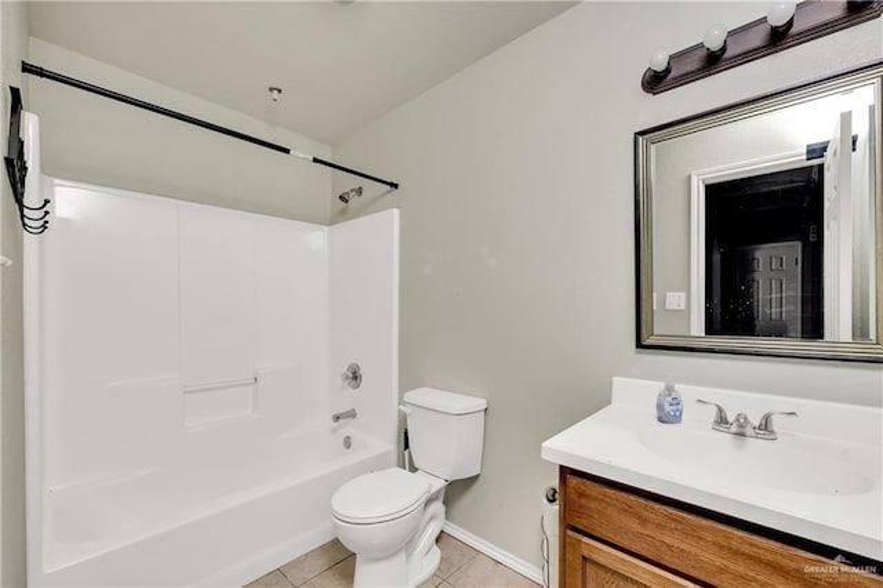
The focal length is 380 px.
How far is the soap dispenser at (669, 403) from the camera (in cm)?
122.0
